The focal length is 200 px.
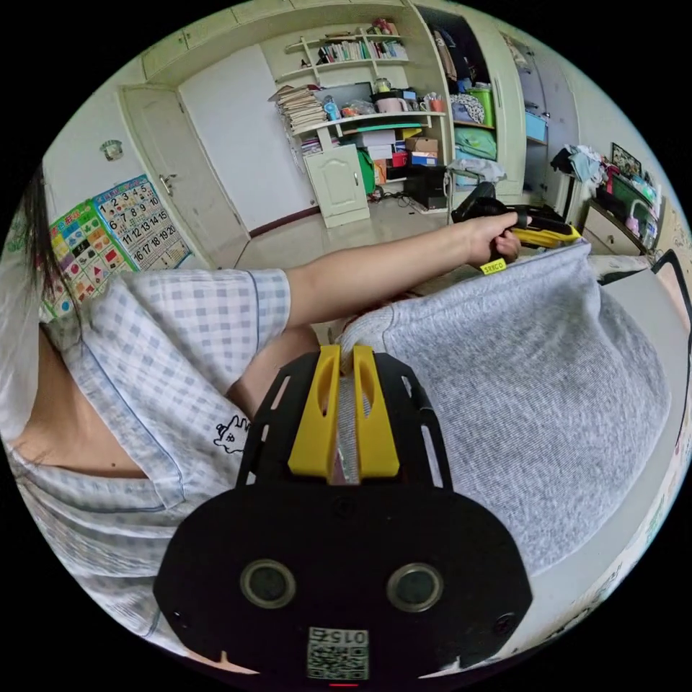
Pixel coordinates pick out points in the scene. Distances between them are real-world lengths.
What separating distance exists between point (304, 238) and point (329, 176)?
653 mm

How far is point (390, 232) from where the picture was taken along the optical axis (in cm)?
155.9

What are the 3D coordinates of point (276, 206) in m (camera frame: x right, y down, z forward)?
(-0.891, -1.810, 2.059)

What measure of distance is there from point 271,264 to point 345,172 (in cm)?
108.6

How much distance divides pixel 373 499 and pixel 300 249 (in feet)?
6.589

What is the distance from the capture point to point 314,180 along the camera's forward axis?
1.425 m

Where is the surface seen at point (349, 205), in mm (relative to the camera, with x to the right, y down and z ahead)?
(16, -1420, 1678)

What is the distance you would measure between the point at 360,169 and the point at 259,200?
1.313m

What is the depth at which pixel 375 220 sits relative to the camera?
1742 millimetres

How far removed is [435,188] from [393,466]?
224.4 centimetres

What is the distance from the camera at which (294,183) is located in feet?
6.137

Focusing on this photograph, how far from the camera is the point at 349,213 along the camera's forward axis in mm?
1747

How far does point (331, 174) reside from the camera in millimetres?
1397

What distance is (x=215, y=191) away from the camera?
57.52 inches

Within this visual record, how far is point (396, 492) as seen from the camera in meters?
0.048

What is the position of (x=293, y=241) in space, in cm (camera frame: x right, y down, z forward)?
(-55.8, -113.2, 186.6)

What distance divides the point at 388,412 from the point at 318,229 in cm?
225.8

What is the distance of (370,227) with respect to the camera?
1.681 meters
